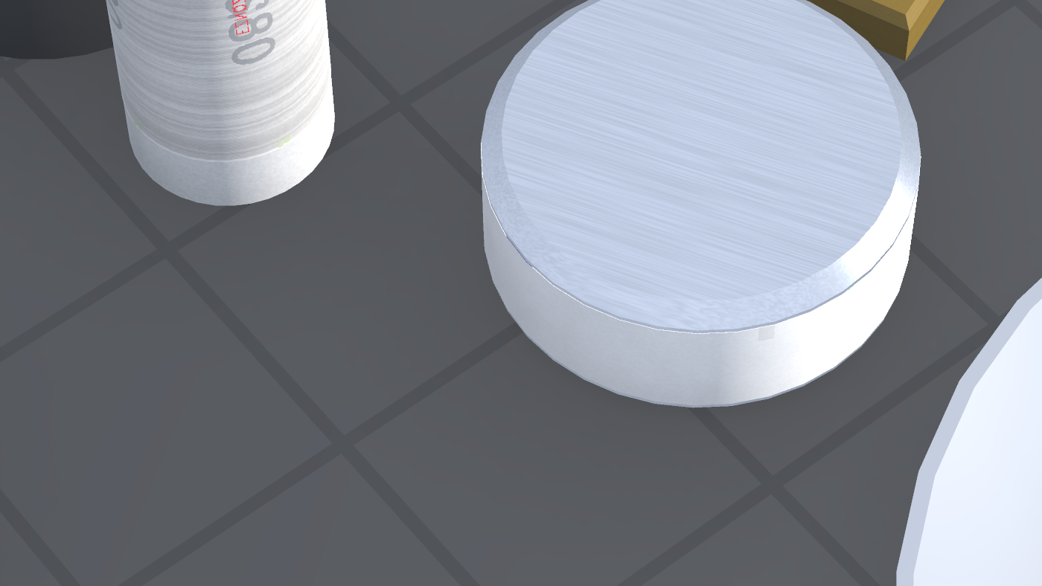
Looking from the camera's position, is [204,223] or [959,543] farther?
[204,223]

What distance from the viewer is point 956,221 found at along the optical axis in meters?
0.726

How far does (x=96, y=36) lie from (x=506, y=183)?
108 mm

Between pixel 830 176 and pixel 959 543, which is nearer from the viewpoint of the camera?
pixel 959 543

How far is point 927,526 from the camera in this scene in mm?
635

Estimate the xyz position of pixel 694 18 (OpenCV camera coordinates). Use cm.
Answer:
(3.4, -5.4, 71.1)

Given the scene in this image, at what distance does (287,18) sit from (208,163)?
42 mm

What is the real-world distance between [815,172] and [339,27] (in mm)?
119

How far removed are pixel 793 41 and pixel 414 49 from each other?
8.8 cm

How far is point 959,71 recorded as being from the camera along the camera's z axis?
2.451 ft

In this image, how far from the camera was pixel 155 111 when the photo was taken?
0.710m

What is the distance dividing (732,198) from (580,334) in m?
0.039

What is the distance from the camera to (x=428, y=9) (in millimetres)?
758

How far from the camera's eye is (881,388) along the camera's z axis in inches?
27.70

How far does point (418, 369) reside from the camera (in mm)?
707

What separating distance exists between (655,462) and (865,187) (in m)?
0.066

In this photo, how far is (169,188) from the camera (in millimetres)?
731

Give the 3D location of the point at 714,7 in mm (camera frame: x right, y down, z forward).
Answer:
(38, -56, 713)

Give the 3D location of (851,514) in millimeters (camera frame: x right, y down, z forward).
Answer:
(63, 42, 688)

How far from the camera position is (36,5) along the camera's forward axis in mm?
736
